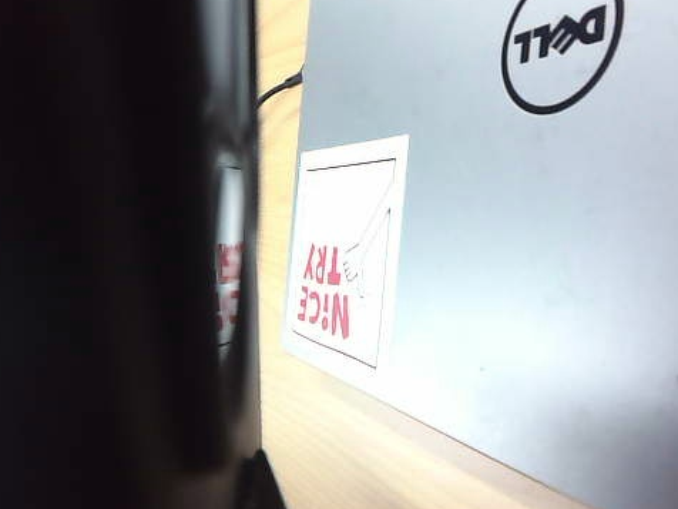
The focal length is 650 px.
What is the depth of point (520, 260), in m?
0.17
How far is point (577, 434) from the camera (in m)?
0.15
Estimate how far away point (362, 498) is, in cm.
27.3
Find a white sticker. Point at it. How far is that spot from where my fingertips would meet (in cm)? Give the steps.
Where the fingertips would meet: pixel (222, 479), depth ≈ 9.6 cm
White sticker: pixel (339, 308), depth ≈ 26.2 cm
Forward = object depth − fingertip depth = 26.2 − 9.6 = 16.6 cm
Right of the fingertips ≈ 3.2 cm
Down from the fingertips ≈ -0.4 cm
Distance = √(forward² + right² + down²) = √(16.6² + 3.2² + (-0.4)²) = 16.9 cm
